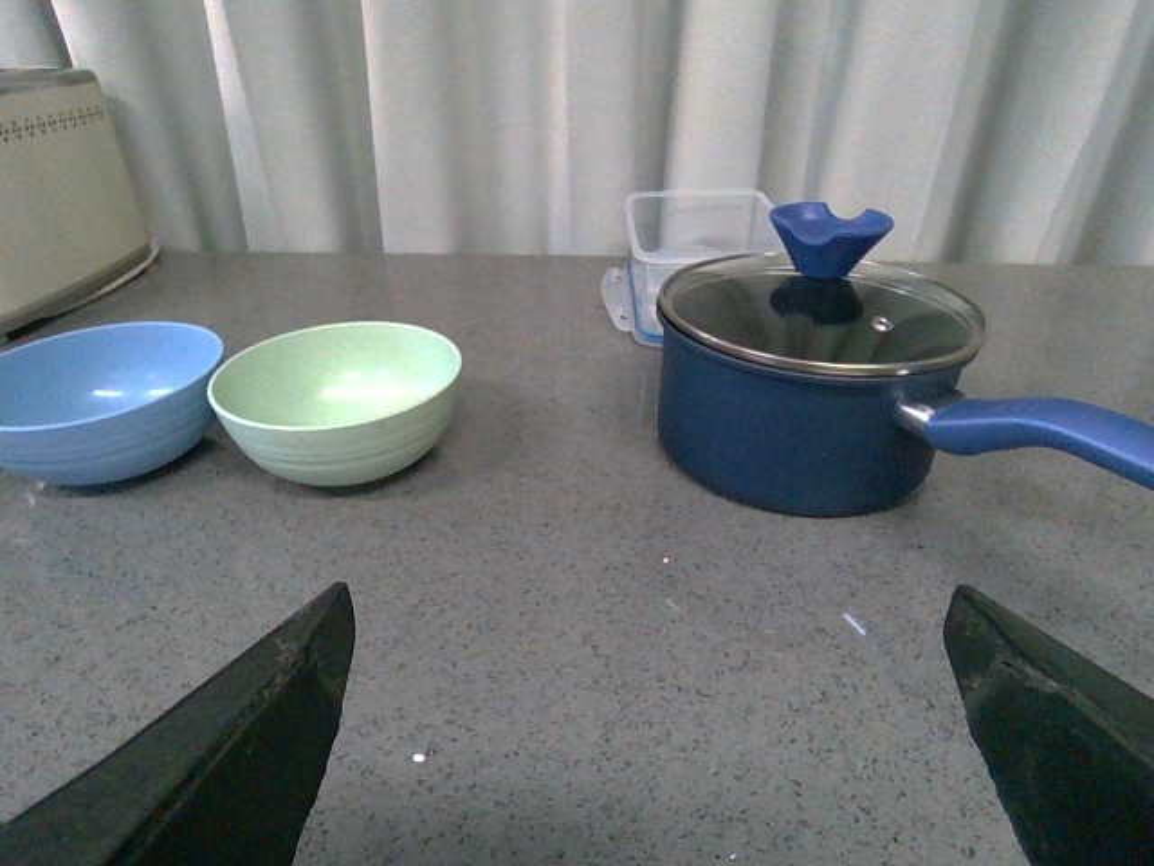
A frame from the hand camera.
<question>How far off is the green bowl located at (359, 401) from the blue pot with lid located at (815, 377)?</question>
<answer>approximately 10.9in</answer>
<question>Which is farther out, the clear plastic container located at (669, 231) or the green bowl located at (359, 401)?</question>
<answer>the clear plastic container</answer>
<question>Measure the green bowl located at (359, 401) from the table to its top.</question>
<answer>approximately 2.2in</answer>
